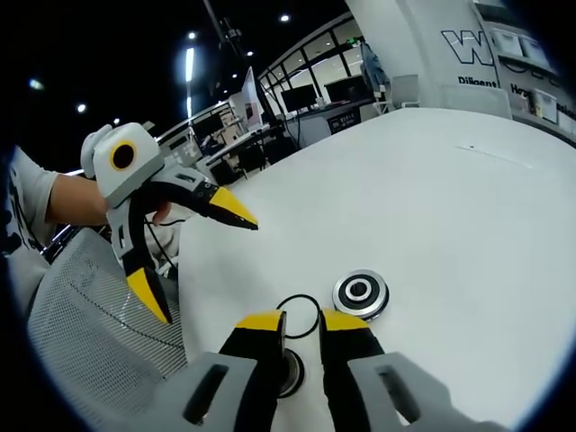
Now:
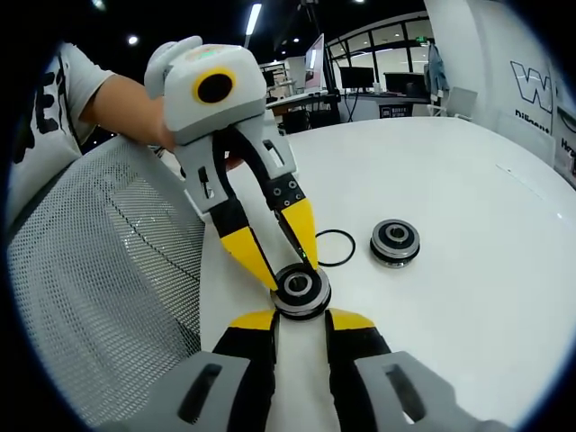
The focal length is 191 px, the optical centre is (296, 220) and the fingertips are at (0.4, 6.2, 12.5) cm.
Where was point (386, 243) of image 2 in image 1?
[349, 304]
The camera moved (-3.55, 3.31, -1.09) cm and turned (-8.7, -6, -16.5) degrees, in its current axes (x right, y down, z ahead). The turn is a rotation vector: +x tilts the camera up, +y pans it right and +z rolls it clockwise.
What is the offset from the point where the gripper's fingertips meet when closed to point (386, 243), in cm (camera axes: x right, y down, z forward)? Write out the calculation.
In image 1: (349, 304)
Lens distortion: too large to triangulate
Depth: about 13.9 cm
Right of the camera: about 7.1 cm
Down from the camera: about 1.8 cm
From the fingertips = (right, down, depth) - fingertips = (7.1, 1.8, 13.9) - (0.4, 6.2, 12.5) = (6.7, -4.4, 1.4) cm
Between the fingers? no
